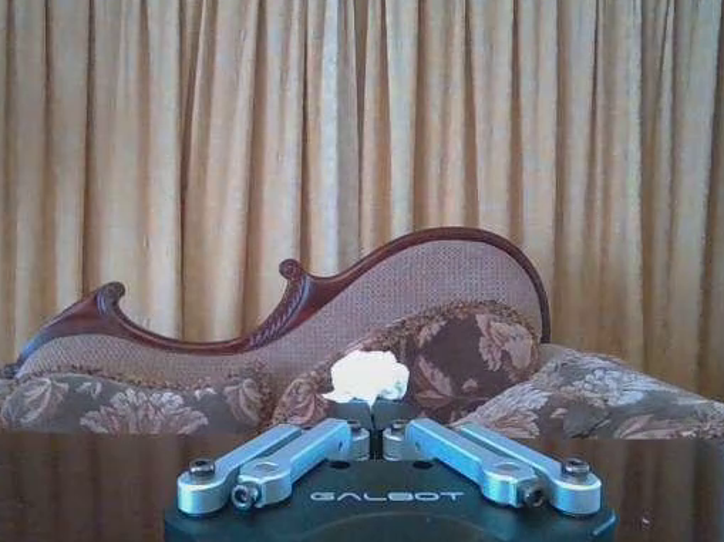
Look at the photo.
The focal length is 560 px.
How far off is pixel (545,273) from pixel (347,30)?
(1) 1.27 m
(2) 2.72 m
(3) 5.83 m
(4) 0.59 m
(1) 1.27 m
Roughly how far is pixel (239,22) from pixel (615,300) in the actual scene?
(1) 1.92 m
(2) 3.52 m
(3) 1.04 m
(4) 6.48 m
(1) 1.92 m
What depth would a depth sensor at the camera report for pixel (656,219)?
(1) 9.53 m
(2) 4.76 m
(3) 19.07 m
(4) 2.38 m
(4) 2.38 m
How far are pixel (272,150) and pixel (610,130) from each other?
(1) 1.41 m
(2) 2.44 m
(1) 1.41 m
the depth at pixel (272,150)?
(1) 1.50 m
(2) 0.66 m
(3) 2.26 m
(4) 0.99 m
(3) 2.26 m
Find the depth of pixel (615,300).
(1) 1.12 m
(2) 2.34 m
(2) 2.34 m
